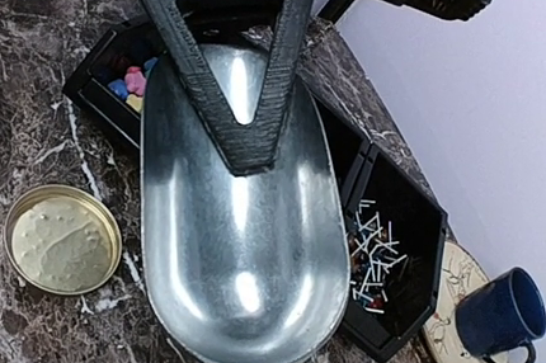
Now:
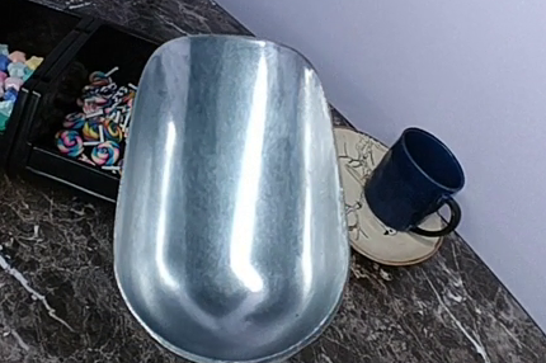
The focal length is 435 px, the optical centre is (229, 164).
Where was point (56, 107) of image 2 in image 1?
hidden
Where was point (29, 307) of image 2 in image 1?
[150, 328]
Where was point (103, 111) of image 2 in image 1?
hidden
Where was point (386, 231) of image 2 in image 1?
[462, 353]
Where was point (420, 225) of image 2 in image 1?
[493, 357]
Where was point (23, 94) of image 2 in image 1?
hidden
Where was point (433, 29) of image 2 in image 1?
out of view
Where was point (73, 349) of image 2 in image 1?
out of view
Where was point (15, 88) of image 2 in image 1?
hidden
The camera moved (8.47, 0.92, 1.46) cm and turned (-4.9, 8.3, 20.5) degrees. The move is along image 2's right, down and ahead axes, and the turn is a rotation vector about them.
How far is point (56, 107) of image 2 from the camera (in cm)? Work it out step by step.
Same point in image 1: hidden, so can't triangulate
Depth by eye: about 36.7 cm
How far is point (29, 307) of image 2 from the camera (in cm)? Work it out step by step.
Same point in image 1: (150, 328)
Lens distortion: too large to triangulate
Depth by eye: about 27.6 cm
